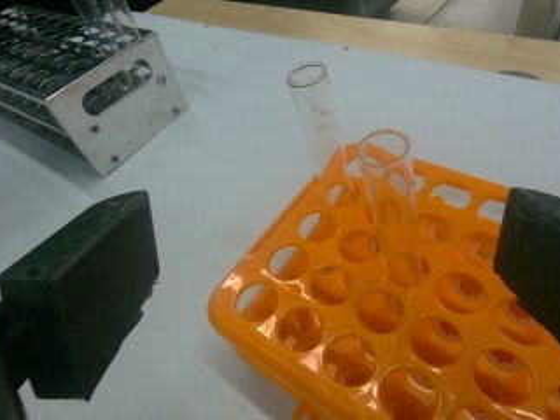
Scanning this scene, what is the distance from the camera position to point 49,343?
0.208 feet

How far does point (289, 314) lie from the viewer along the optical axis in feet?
0.501

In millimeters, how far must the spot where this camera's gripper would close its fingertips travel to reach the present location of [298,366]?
58

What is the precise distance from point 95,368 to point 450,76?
329 millimetres

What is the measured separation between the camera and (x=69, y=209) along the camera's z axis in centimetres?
30.0

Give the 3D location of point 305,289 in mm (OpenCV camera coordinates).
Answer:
(11, 33, 157)

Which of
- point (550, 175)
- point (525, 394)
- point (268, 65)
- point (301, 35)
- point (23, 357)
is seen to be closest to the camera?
point (23, 357)

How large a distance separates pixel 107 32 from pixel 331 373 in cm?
31.6

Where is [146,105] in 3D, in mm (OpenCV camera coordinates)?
(-111, -87, 322)

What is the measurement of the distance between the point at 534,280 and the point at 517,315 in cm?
7.1

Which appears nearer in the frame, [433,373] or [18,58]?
[433,373]

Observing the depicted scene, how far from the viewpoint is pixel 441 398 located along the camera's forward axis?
0.398 feet

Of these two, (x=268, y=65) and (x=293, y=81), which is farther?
(x=268, y=65)

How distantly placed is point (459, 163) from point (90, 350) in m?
0.242

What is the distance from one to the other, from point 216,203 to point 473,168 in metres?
0.175

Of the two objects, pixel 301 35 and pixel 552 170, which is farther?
pixel 301 35

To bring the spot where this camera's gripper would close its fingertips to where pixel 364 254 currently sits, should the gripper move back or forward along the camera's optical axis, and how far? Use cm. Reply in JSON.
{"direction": "forward", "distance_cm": 5.2}

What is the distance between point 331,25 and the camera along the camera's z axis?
452mm

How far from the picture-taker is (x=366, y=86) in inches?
12.76

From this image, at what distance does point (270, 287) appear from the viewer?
16.2cm

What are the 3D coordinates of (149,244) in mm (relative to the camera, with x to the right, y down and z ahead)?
(-29, 8, 88)

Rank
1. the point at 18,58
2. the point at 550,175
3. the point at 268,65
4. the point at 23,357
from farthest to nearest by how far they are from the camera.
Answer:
1. the point at 268,65
2. the point at 18,58
3. the point at 550,175
4. the point at 23,357

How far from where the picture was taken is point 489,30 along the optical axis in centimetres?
160.0

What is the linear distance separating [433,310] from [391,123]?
18.2 cm

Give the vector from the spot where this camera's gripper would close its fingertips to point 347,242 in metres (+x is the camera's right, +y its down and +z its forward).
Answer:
(0.016, 0.008, 0.058)

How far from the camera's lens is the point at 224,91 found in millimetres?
365

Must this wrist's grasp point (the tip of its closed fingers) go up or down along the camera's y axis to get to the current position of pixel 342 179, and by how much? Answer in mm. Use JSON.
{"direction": "up", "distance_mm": 22}
